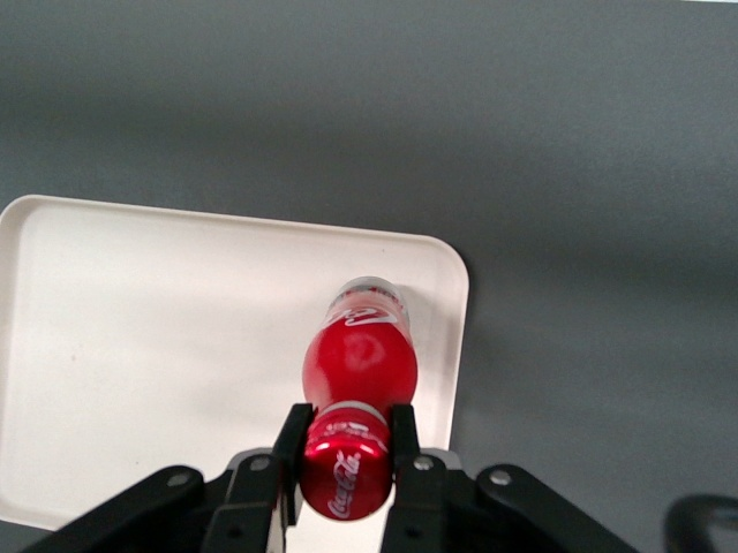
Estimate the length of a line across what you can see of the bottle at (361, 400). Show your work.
Physical size ≈ 3.6 cm
Opposite edges: (306, 399), (410, 401)
Apparent size = √((410 - 306)² + (401 - 399)²) = 104 px
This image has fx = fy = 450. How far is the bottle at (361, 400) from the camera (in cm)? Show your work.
Depth = focal length × physical size / apparent size = 450 × 3.6 / 104 = 15.6 cm
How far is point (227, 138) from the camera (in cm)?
34.0
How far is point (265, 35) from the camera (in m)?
0.34
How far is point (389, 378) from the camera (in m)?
0.15
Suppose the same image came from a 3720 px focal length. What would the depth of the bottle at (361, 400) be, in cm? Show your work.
Depth = focal length × physical size / apparent size = 3720 × 3.6 / 104 = 128.8 cm
